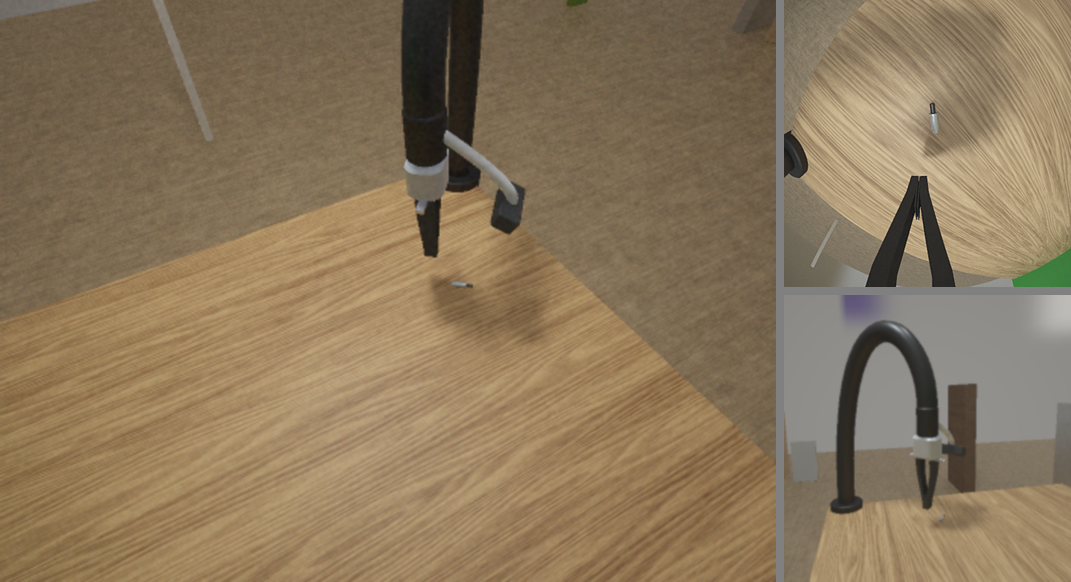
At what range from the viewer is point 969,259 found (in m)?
0.317

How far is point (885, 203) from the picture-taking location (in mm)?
226

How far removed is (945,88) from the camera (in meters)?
0.148

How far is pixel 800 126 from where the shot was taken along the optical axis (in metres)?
0.179

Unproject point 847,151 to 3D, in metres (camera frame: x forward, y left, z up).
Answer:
(0.189, 0.114, -0.011)

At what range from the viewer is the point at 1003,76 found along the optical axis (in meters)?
0.136

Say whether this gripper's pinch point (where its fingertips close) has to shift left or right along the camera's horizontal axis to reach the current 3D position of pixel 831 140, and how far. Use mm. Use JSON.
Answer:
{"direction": "left", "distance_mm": 134}

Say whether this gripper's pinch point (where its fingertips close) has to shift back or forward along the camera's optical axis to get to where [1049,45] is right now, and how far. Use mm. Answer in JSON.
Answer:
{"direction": "back", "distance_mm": 31}

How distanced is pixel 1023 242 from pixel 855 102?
49.4 cm

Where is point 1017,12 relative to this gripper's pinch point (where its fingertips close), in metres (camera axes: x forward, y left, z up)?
(-0.040, -0.111, 0.192)

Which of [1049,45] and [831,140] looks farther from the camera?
[831,140]

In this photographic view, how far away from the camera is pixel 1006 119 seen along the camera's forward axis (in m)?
0.156

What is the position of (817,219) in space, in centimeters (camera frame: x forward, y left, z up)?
(159.8, 170.5, -115.2)

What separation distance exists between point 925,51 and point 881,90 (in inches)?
2.53

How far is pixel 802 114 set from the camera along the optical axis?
0.170 m

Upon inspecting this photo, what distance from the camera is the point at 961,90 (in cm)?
14.7

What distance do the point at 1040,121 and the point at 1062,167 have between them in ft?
0.379

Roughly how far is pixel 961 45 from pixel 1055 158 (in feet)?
0.706

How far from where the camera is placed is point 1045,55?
116 millimetres

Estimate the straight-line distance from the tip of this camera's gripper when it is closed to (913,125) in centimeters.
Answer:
6.7

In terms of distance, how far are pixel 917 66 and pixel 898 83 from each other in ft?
0.092

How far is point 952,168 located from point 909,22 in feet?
0.603

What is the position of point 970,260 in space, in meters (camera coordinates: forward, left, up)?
(0.320, -0.121, -0.341)
